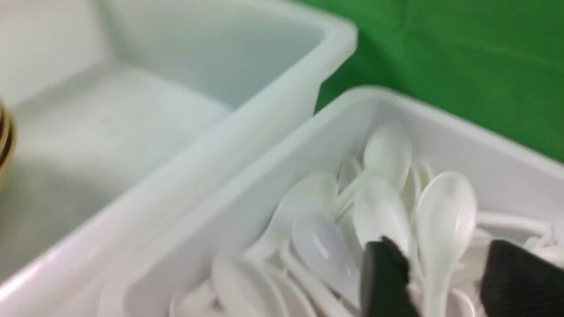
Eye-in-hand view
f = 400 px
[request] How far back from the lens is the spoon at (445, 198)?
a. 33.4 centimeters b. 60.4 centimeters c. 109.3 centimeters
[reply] a
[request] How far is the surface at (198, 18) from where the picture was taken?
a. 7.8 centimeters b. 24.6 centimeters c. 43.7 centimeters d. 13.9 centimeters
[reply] c
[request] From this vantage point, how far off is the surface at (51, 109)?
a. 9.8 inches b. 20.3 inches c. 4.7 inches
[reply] b
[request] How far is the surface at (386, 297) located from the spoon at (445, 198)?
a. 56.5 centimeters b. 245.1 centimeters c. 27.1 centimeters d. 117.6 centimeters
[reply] c
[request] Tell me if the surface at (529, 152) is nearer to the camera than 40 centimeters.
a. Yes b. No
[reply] a
